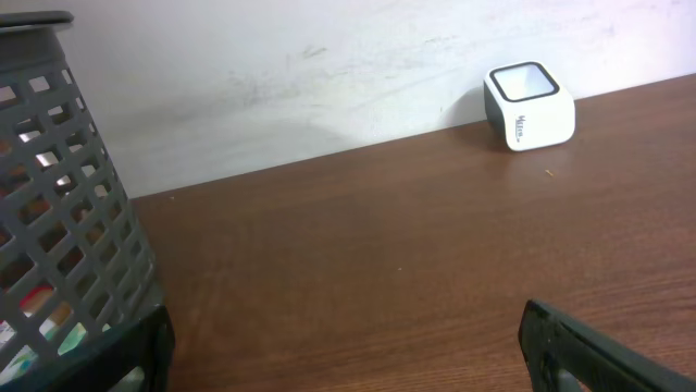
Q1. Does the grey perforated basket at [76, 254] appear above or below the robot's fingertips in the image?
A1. above

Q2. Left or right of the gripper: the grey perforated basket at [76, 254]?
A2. left

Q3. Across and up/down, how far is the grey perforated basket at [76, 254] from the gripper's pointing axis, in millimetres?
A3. left by 217 millimetres, down by 91 millimetres

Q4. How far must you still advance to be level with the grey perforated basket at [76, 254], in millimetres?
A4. roughly 159 millimetres

